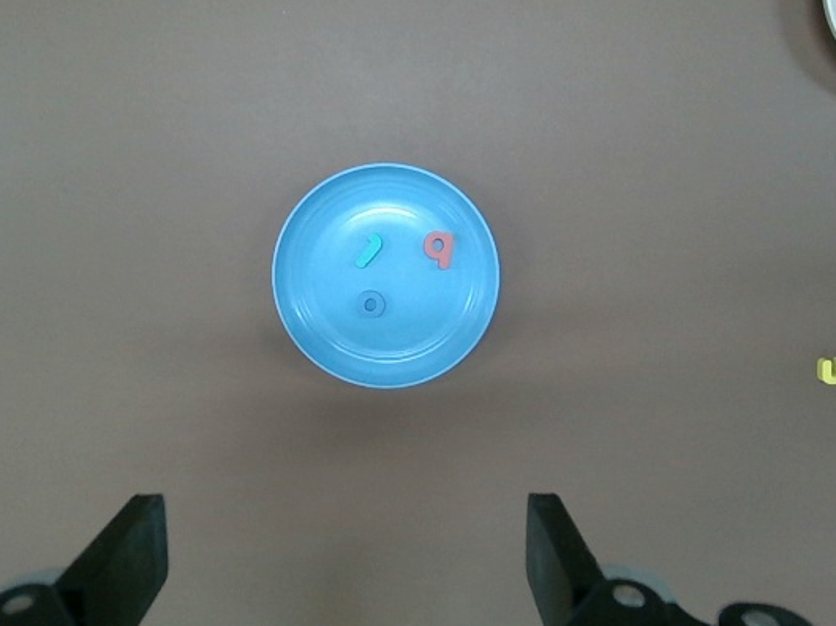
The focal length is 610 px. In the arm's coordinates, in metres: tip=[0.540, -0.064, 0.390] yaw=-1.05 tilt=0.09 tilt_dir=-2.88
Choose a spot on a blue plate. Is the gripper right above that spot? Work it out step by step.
Blue plate: at (384, 256)
Spot straight below the gripper: (385, 271)
Gap right in the picture ≈ -0.001 m
Gap up in the picture ≈ 0.013 m
Picture right, in the arm's axes = (cos(yaw), sin(yaw)) = (cos(-1.05), sin(-1.05)) = (0.498, -0.867)
Picture up, in the arm's axes = (-sin(yaw), cos(yaw)) = (0.867, 0.498)
Move = gap right * picture right + gap up * picture up = -0.001 * (0.498, -0.867) + 0.013 * (0.867, 0.498) = (0.011, 0.007) m
New position = tip + move = (0.540, -0.064) + (0.011, 0.007) = (0.551, -0.057) m
Distance to move = sqrt(0.011^2 + 0.007^2) = 0.013 m
Lined up (within 0.02 m)? 0.013 < 0.02, so yes
